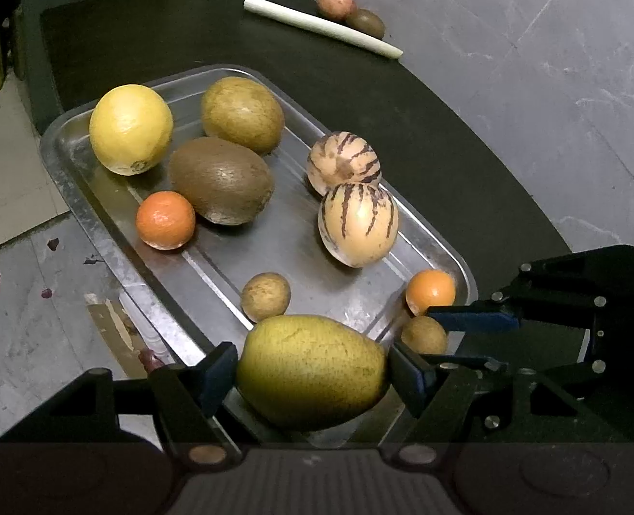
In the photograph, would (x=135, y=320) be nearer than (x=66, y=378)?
Yes

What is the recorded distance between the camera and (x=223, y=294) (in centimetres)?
20.2

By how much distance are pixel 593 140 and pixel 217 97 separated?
455 millimetres

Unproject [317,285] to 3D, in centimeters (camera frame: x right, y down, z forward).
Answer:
(0.0, 1.8, 23.0)

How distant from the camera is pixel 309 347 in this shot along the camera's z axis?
14.0 centimetres

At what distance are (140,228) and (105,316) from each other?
20.29 inches

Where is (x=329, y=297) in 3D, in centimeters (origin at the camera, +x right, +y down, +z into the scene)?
(0.8, 2.5, 22.9)

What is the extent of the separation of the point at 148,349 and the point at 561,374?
2.123 feet

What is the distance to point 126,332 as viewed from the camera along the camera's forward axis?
59.6 cm

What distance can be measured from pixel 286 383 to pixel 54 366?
35.91 inches

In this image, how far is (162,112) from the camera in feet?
0.636

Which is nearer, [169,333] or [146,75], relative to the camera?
[169,333]

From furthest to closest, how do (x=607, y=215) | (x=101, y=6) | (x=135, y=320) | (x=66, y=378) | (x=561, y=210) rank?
1. (x=66, y=378)
2. (x=135, y=320)
3. (x=561, y=210)
4. (x=607, y=215)
5. (x=101, y=6)

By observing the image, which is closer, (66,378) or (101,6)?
(101,6)

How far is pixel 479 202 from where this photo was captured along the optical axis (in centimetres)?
36.9

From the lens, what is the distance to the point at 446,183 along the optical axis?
0.361 m

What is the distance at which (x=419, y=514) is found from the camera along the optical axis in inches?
1.65

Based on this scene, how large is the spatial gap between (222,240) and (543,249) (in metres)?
0.384

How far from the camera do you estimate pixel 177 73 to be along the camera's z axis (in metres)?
0.291

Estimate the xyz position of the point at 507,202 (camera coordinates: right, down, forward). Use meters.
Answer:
(0.240, -0.070, 0.403)

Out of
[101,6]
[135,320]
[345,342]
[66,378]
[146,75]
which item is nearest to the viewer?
[345,342]

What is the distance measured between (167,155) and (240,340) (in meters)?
0.145

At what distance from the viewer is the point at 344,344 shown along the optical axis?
14.3 centimetres
